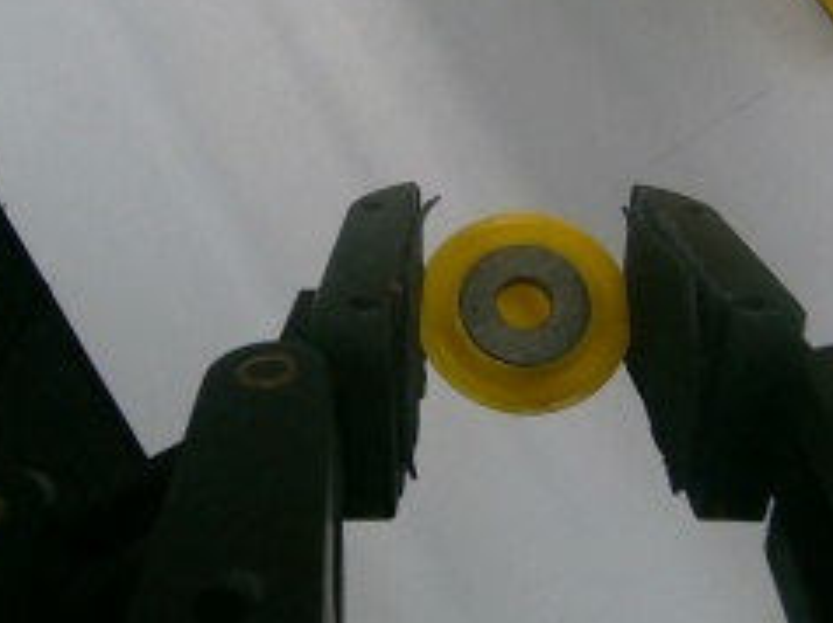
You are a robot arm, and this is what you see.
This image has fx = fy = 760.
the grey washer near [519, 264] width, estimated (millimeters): 16
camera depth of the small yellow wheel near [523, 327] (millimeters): 96
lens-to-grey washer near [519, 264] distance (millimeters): 95
